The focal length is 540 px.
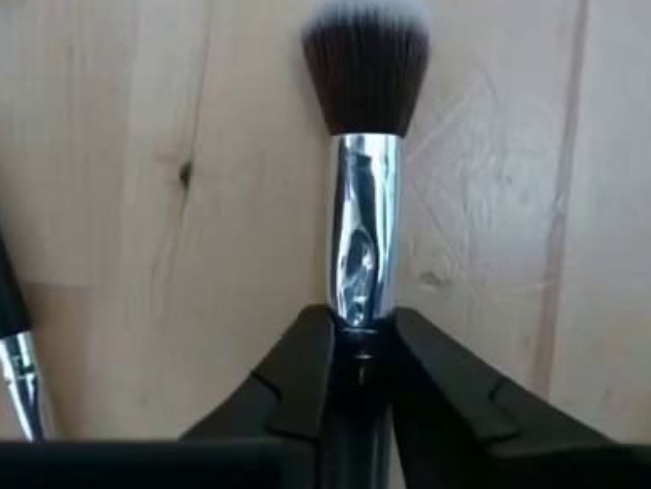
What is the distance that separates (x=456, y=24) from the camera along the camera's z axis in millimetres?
85

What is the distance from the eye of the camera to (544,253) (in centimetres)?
8.9

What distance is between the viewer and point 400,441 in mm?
91

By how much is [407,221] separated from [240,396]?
0.04m

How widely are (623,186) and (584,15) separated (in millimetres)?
28

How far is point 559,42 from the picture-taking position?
85 millimetres

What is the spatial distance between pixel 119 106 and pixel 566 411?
0.09 meters

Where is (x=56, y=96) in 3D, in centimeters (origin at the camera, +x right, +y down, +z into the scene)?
(-4.4, -2.4, 8.8)

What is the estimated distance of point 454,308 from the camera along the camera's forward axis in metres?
0.09

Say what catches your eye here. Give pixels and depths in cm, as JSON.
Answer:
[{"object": "fluffy brush", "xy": [360, 153], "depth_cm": 8.9}]

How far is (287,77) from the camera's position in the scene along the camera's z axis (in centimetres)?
8.9

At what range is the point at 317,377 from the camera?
74 mm

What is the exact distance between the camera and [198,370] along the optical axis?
9.3 cm

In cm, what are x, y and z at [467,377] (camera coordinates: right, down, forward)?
(1.9, 1.8, 7.4)
